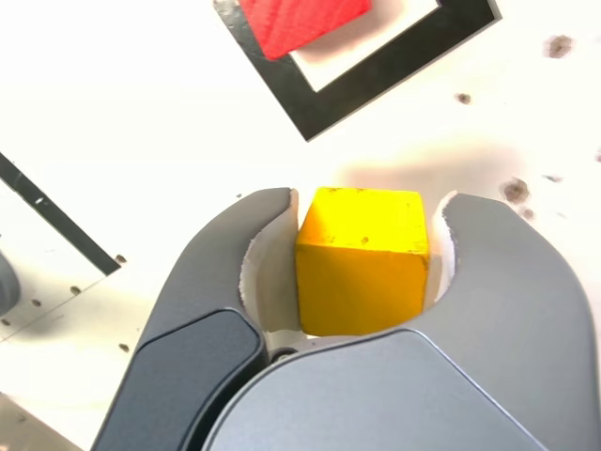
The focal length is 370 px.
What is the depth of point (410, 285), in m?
0.105
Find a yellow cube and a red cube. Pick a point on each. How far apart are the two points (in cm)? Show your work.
Yellow cube: pixel (363, 268), depth: about 10.7 cm
Red cube: pixel (299, 21), depth: about 12.4 cm
Offset across the image: about 8.4 cm
Depth offset = 12.4 - 10.7 = 1.7 cm
Straight-line distance = sqrt(offset across the image^2 + depth offset^2) = sqrt(8.4^2 + 1.7^2) = 8.6 cm
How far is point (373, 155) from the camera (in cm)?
18.6
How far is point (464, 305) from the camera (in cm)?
6.6
